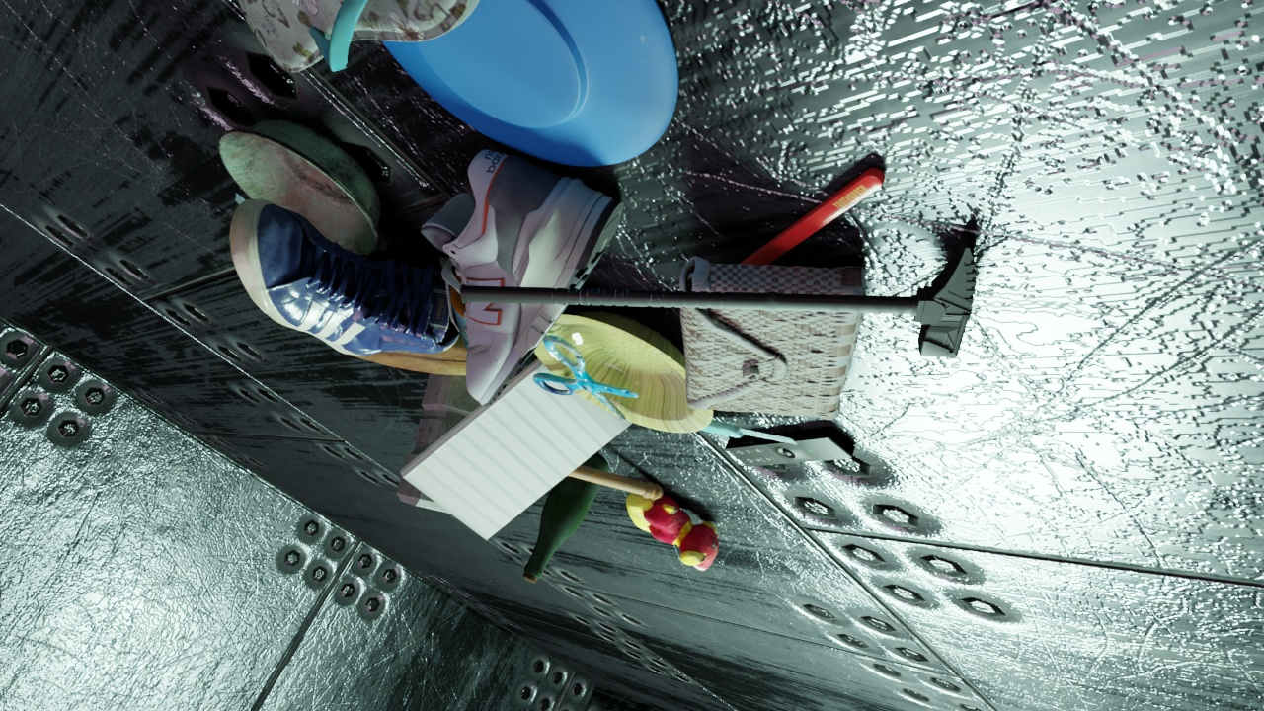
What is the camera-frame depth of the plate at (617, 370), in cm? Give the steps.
Edges: (545, 335), (713, 416)
True span parallel to the image plane ≈ 17.1 cm
Apparent span = √((713 - 545)² + (416 - 335)²) = 187 px
Focal length ≈ 910 px
Distance = focal length × true span / apparent span = 910 × 17.1 / 187 = 83.2 cm
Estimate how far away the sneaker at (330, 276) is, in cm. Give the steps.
Edges: (230, 247), (458, 339)
True span parallel to the image plane ≈ 21.4 cm
Apparent span = √((458 - 230)² + (339 - 247)²) = 246 px
Distance = focal length × true span / apparent span = 910 × 21.4 / 246 = 79.2 cm
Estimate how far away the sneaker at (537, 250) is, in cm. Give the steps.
Edges: (613, 198), (469, 394)
True span parallel to the image plane ≈ 18.9 cm
Apparent span = √((613 - 469)² + (394 - 198)²) = 243 px
Distance = focal length × true span / apparent span = 910 × 18.9 / 243 = 70.8 cm
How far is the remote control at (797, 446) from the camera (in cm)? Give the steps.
Edges: (726, 449), (852, 441)
True span parallel to the image plane ≈ 12.1 cm
Apparent span = √((852 - 726)² + (449 - 441)²) = 126 px
Distance = focal length × true span / apparent span = 910 × 12.1 / 126 = 87.4 cm
